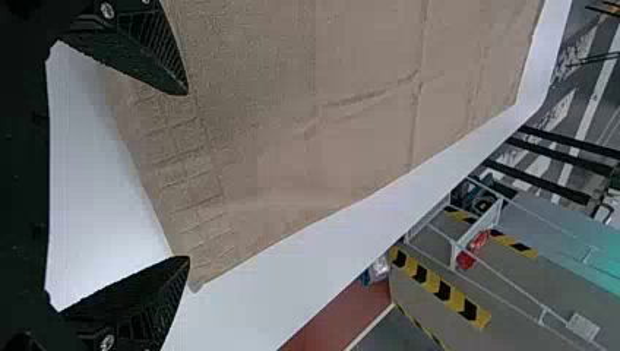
Point [275, 190] appears at a camera distance of 408 mm.
Point [380, 326] and point [275, 190] sit about 3132 mm from each other.
In camera coordinates, point [342, 205] has a depth of 508 mm.
The nearer to the camera, of point [449, 281] and point [291, 63], is point [291, 63].
From the lens, point [157, 114] is about 283 mm away.
The estimated depth of point [198, 43] from the camera is 281 mm.
By my estimate, point [380, 326] is 3085 mm from the camera.
